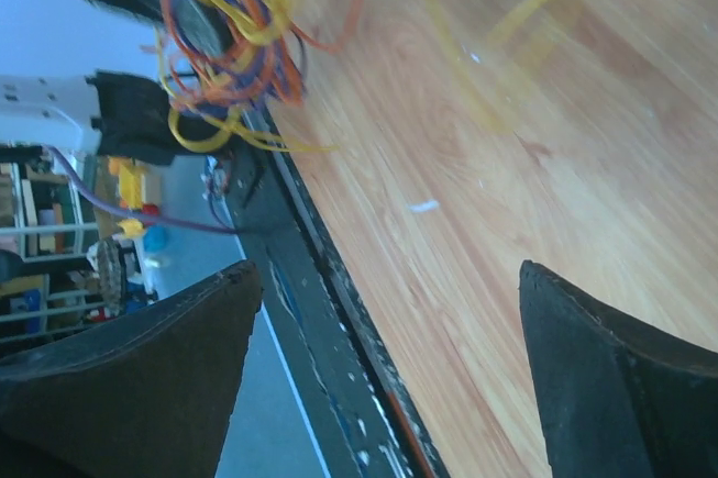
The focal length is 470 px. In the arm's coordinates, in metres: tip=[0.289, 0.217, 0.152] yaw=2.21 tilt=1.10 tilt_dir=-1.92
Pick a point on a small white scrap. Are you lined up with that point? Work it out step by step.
Small white scrap: at (419, 208)
Spot straight below the gripper: (592, 242)
Error right in the picture ~ -0.130 m
Error up in the picture ~ 0.017 m
Picture right, in the arm's axes = (cos(yaw), sin(yaw)) = (cos(2.21), sin(2.21)) = (-0.597, 0.803)
Picture up, in the arm's axes = (-sin(yaw), cos(yaw)) = (-0.803, -0.597)
Move = error right * picture right + error up * picture up = -0.130 * (-0.597, 0.803) + 0.017 * (-0.803, -0.597) = (0.064, -0.115) m
Goal = tip + move = (0.289, 0.217) + (0.064, -0.115) = (0.353, 0.102) m
Distance to move = sqrt(0.064**2 + (-0.115)**2) = 0.132 m
Lined up (within 0.02 m)? 0.132 >= 0.02, so no
